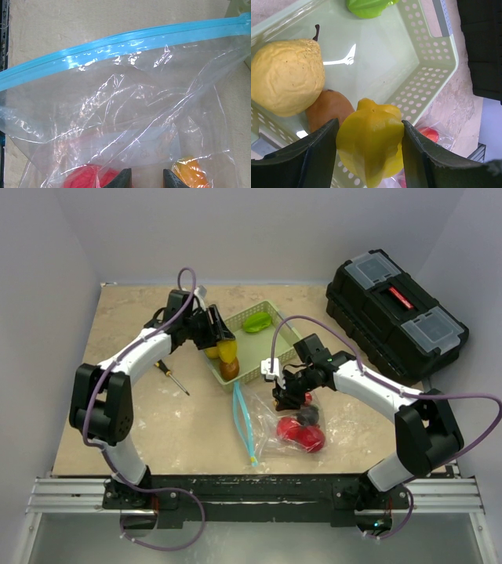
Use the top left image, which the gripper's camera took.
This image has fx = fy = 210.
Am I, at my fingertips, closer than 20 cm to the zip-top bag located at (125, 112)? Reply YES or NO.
YES
